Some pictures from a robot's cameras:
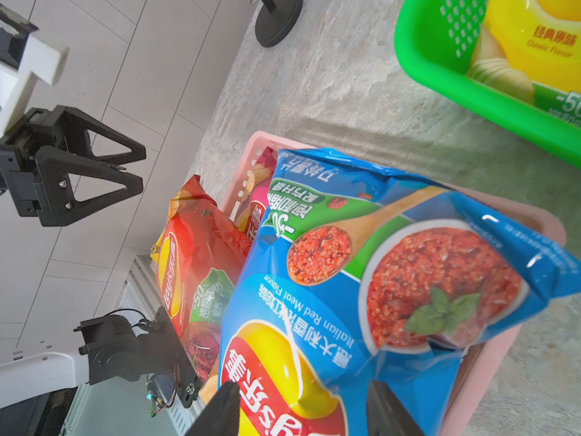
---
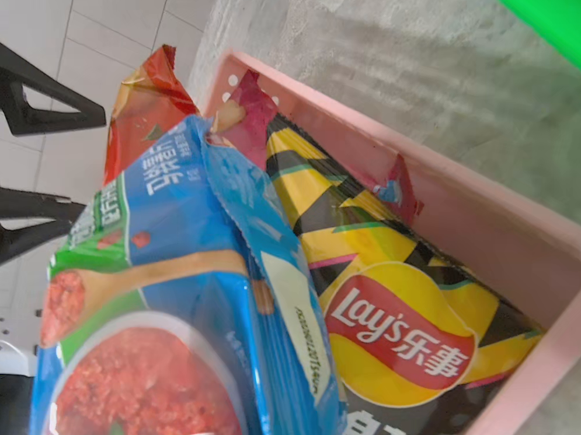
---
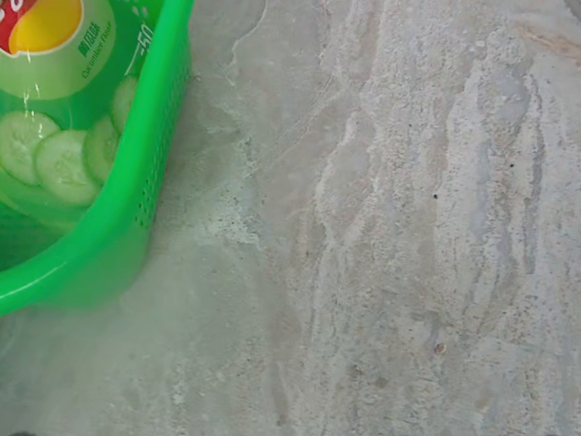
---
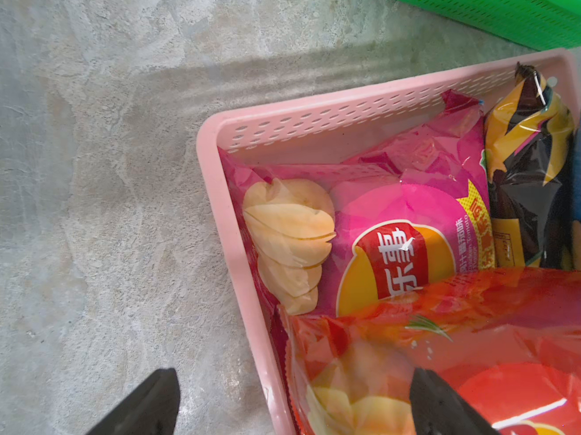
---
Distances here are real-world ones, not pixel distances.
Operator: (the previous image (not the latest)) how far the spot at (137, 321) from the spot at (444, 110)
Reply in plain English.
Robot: The 3D distance between the spot at (137, 321) and the spot at (444, 110) comes to 22.2cm.
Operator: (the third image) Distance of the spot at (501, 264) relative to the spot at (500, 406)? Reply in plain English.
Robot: The distance from the spot at (500, 406) to the spot at (501, 264) is 6.7cm.
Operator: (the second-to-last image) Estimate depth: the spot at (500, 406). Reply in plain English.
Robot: The camera is separated from the spot at (500, 406) by 24.6cm.
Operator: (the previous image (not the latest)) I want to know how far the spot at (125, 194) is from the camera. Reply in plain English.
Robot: The spot at (125, 194) appears at a camera distance of 22.1cm.
